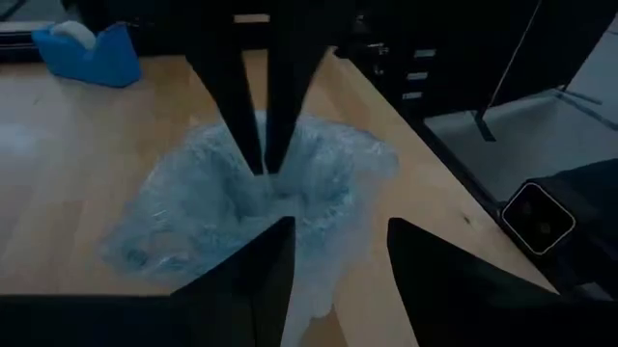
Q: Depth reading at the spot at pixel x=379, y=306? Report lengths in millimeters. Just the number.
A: 208
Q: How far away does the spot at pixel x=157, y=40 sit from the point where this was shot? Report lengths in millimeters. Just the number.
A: 463
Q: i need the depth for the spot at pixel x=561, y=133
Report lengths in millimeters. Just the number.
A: 1775
